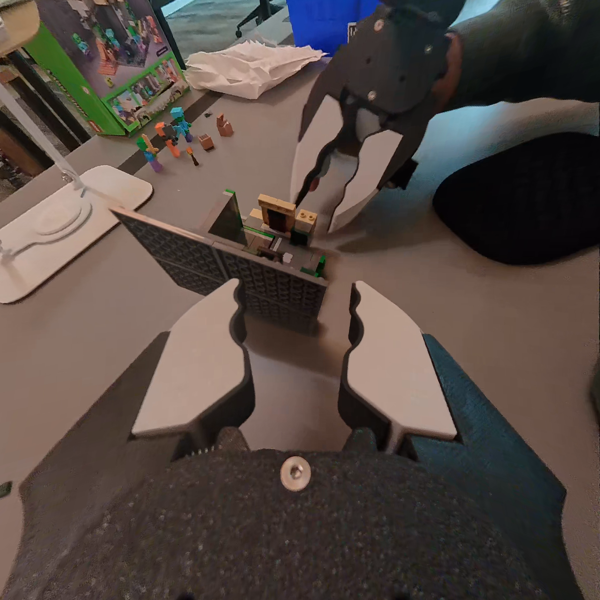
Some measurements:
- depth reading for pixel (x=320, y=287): 133 millimeters.
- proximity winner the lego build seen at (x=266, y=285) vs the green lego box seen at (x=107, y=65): The lego build.
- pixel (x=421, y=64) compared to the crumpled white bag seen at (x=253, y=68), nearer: Pixel (x=421, y=64).
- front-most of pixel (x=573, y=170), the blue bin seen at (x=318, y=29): Pixel (x=573, y=170).
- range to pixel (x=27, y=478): 189 millimeters.
